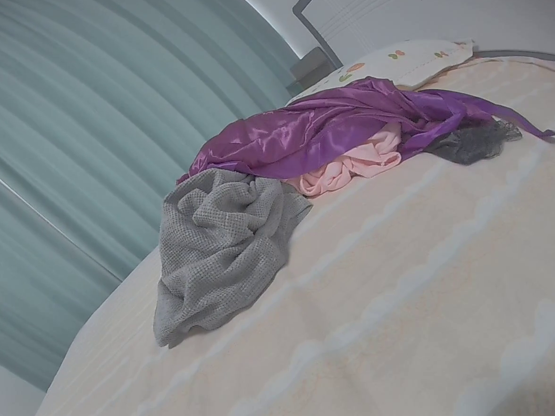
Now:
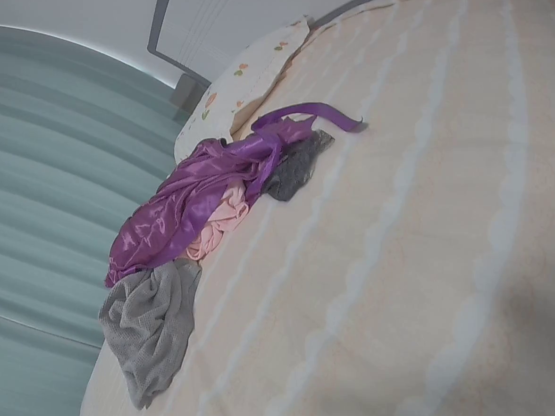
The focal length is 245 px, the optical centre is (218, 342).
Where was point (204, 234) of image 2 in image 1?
[331, 168]
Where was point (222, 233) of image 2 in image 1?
[353, 176]
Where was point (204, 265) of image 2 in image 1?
[316, 202]
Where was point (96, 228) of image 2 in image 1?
[166, 161]
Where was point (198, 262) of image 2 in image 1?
[308, 198]
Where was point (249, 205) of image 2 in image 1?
[403, 157]
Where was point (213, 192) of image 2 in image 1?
[364, 126]
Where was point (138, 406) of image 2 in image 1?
[161, 341]
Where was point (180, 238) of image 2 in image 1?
[300, 161]
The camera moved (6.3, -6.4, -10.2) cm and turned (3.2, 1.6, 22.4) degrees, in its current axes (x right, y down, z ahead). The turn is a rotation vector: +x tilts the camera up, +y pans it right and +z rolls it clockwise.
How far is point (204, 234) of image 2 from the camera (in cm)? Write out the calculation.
Same point in image 1: (331, 168)
Lens distortion: too large to triangulate
Depth ~ 35.7 cm
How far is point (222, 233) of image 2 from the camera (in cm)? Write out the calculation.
Same point in image 1: (353, 176)
Lens distortion: too large to triangulate
Depth ~ 35.8 cm
